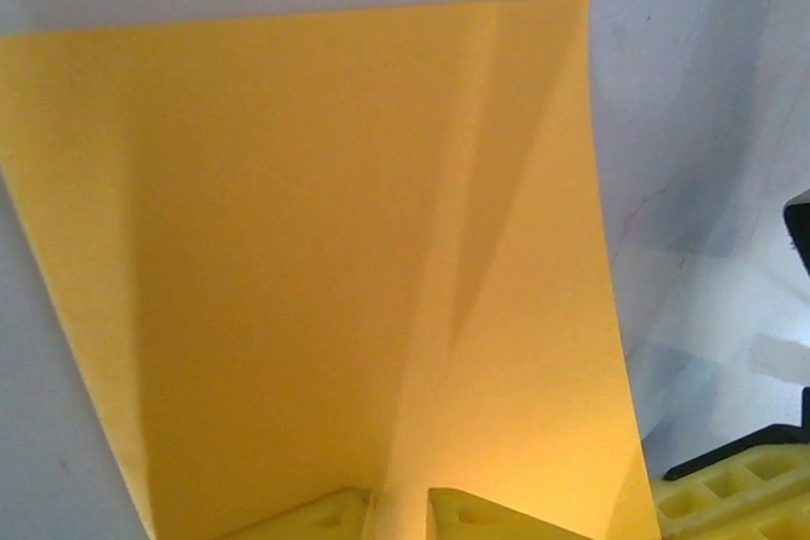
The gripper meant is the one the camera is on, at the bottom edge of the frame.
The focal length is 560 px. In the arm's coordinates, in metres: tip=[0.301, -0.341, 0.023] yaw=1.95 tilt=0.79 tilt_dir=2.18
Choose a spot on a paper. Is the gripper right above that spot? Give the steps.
Paper: pixel (315, 230)
Where the gripper would land: (382, 505)
Gap right in the picture ≈ -0.011 m
Gap up in the picture ≈ 0.048 m
Picture right, in the arm's axes = (cos(yaw), sin(yaw)) = (cos(1.95), sin(1.95)) = (-0.370, 0.929)
Picture up, in the arm's axes = (-sin(yaw), cos(yaw)) = (-0.929, -0.370)
Move = gap right * picture right + gap up * picture up = -0.011 * (-0.370, 0.929) + 0.048 * (-0.929, -0.370) = (-0.041, -0.028) m
Goal = tip + move = (0.301, -0.341) + (-0.041, -0.028) = (0.260, -0.369) m
Length of the move = sqrt((-0.041)^2 + (-0.028)^2) = 0.050 m
Lined up (within 0.02 m)? 0.050 >= 0.02, so no
